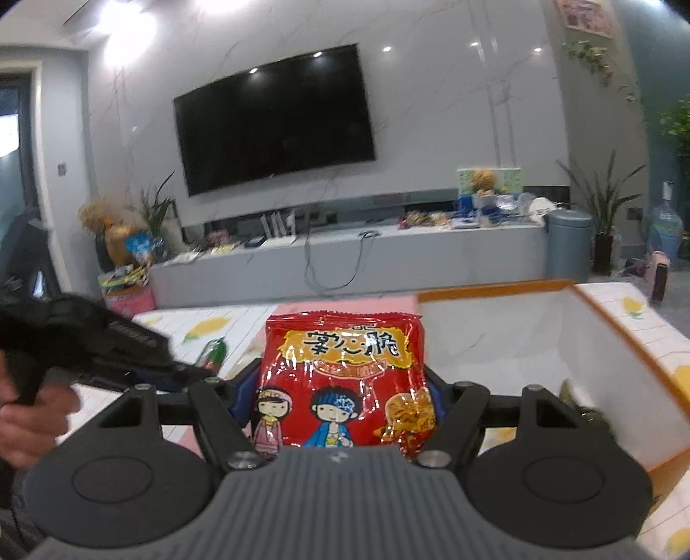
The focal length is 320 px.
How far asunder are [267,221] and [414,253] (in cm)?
87.2

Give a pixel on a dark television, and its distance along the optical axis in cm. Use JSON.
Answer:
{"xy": [276, 121], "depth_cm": 155.5}

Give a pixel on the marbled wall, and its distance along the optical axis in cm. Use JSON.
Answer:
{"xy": [453, 99], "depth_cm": 143.6}

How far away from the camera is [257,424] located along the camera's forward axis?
0.337 ft

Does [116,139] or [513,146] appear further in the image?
[116,139]

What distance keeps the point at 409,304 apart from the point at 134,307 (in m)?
1.91

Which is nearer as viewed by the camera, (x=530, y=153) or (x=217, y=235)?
(x=530, y=153)

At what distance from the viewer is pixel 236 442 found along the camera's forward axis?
2.41 inches

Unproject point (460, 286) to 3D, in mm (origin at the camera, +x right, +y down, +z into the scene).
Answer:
(611, -14, 1570)

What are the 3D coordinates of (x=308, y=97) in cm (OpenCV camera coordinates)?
(-16.9, -100.6, 148.0)

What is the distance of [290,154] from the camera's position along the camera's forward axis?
1.62m

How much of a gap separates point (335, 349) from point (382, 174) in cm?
169.0

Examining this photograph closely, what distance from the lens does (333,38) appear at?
54.75 inches

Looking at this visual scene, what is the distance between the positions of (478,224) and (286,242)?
1.01 metres

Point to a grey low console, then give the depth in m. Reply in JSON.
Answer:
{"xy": [345, 263], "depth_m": 1.627}

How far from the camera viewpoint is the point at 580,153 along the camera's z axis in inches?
54.52

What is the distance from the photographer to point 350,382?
4.43 inches

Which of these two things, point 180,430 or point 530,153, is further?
point 530,153

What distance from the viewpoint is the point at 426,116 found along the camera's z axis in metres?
1.50

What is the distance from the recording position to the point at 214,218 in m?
1.94
